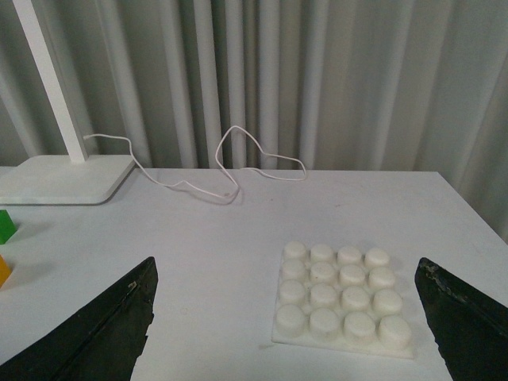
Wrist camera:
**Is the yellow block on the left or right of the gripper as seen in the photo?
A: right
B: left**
B

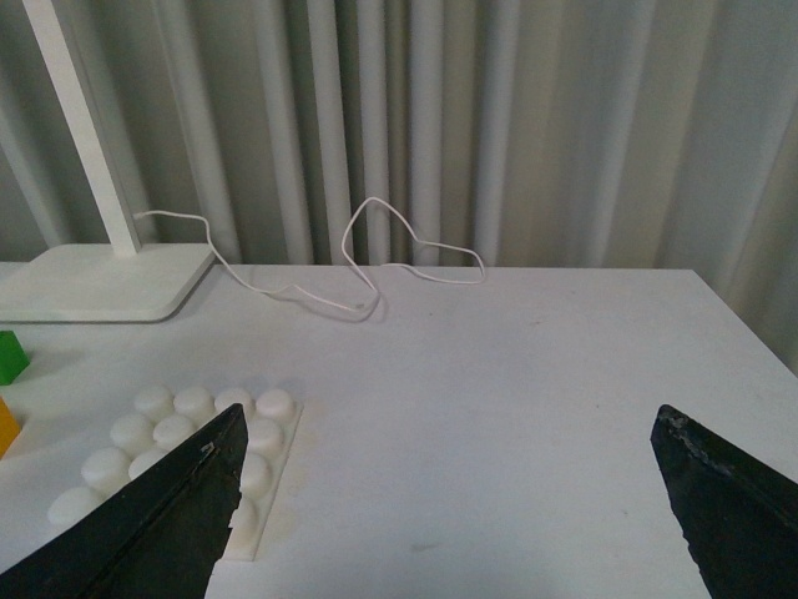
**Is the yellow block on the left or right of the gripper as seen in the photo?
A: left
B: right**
A

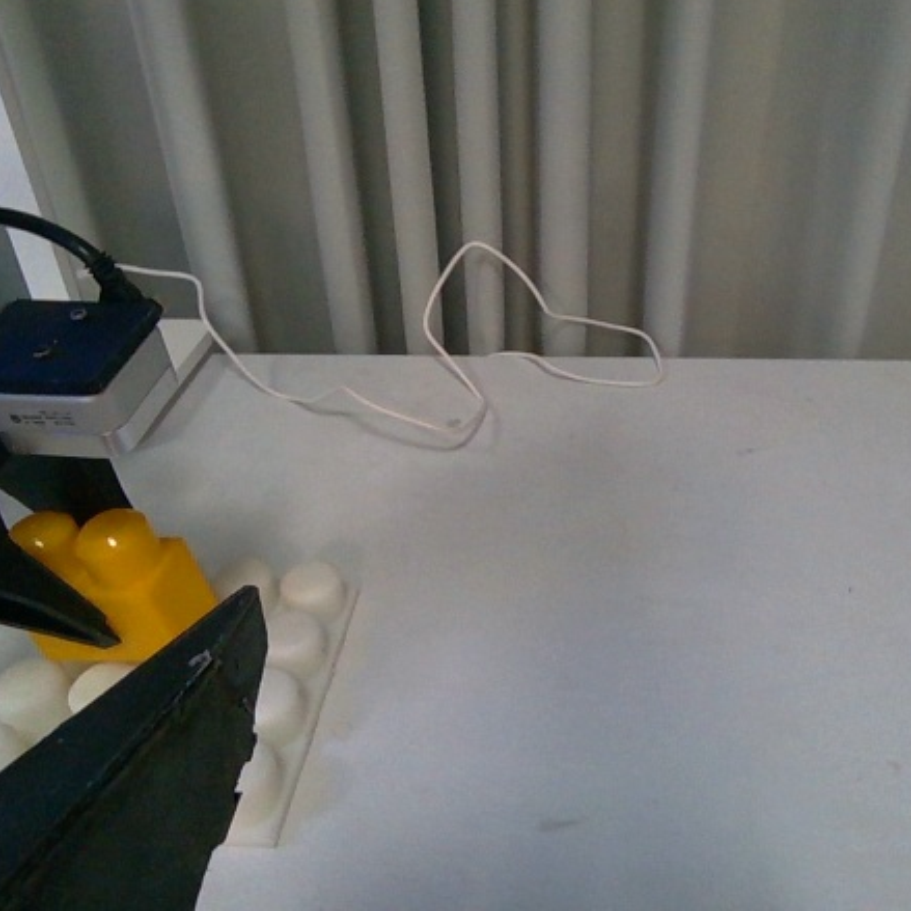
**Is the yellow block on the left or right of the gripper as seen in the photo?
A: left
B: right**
A

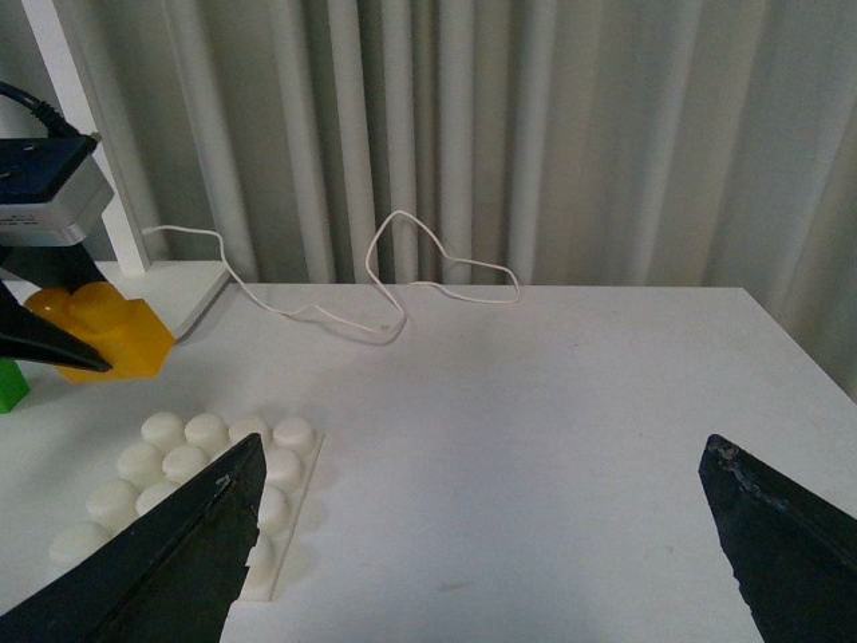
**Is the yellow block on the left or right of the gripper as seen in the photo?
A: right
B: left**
B

